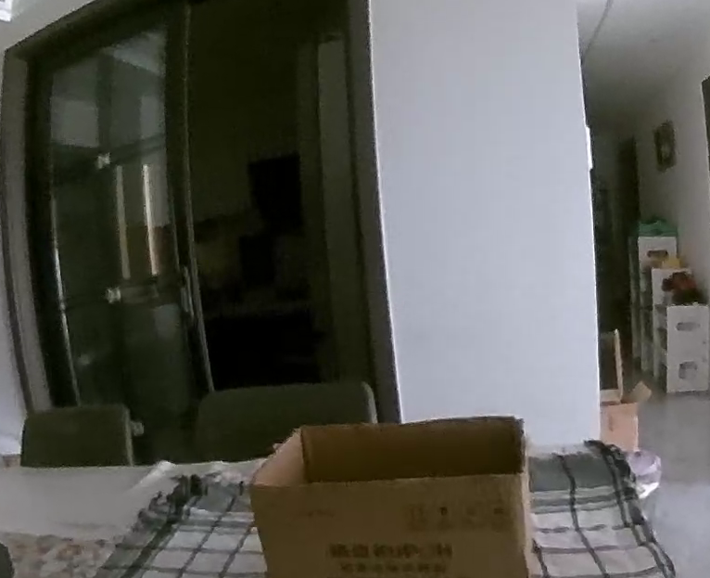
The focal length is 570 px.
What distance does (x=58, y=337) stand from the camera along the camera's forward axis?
6.935ft

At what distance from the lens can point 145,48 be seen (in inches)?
76.69

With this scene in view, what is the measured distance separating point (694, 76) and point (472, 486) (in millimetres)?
3797

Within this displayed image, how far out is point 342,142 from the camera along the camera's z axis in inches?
71.87

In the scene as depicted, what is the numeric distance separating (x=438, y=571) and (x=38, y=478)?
1014 mm

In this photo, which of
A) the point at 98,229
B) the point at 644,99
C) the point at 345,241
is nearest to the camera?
the point at 345,241

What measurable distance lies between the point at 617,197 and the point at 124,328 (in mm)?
4078

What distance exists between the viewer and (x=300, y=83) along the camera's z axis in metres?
1.895

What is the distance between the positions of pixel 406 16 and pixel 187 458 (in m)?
1.672

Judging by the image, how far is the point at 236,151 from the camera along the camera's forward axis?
194.0 centimetres

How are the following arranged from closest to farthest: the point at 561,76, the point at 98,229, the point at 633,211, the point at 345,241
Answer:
the point at 561,76 → the point at 345,241 → the point at 98,229 → the point at 633,211

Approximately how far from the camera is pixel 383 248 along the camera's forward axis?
1.663 m

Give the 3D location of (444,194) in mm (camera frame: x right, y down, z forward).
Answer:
(245, -274, 1614)

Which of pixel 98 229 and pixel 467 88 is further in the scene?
pixel 98 229

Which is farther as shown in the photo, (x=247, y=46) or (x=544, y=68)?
(x=247, y=46)

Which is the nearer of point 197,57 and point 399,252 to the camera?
point 399,252

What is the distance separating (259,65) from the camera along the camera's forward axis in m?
1.908

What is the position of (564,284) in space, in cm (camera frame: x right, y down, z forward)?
(58.9, -2.5, 155.2)

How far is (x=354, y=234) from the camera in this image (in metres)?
1.785

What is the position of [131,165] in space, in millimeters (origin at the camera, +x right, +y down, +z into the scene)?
(-841, -487, 1995)

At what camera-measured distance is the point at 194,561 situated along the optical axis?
0.626 meters

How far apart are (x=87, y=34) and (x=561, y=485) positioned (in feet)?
7.692

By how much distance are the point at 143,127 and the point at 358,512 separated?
6.253 feet
